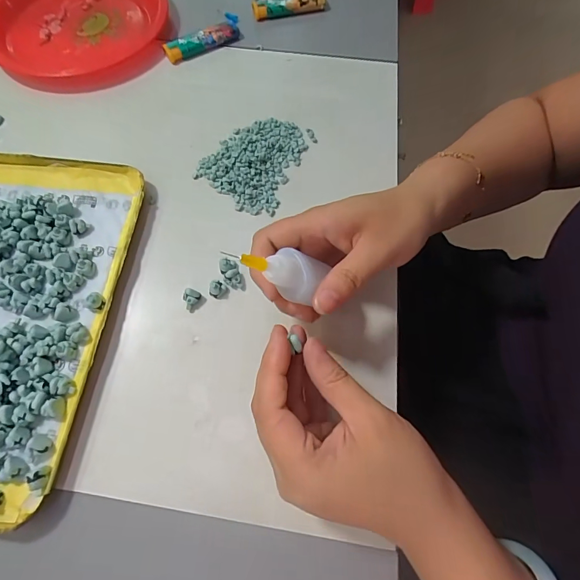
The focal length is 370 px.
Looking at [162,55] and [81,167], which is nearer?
[81,167]

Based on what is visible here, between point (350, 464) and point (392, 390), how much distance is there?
8.5 centimetres

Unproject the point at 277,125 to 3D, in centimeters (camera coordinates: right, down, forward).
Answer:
(-1.2, -14.7, 32.2)

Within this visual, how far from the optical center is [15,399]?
0.225m

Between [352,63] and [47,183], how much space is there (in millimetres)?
309

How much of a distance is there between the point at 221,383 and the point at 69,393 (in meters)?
0.094

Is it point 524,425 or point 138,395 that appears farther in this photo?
point 524,425

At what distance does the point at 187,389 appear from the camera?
24.2 centimetres

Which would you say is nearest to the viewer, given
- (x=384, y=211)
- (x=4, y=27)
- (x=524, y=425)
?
(x=384, y=211)

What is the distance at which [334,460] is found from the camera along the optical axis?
0.178 meters

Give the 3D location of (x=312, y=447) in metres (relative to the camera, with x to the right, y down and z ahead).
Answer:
(0.010, 0.071, 0.177)

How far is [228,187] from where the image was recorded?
29.5cm

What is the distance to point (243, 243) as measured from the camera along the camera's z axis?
28.1 cm

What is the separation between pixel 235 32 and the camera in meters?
0.357

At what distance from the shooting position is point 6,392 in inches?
8.83

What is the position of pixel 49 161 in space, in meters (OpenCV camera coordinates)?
(-0.198, -0.106, 0.288)

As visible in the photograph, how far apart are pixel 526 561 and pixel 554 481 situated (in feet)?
0.201

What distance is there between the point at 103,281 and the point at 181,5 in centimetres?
99.1

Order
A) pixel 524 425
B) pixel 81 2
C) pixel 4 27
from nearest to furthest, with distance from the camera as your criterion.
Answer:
1. pixel 524 425
2. pixel 4 27
3. pixel 81 2

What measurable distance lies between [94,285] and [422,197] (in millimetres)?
229

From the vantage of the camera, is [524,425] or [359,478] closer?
[359,478]

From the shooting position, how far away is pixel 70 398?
23.4 cm

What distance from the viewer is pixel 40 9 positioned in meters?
0.360
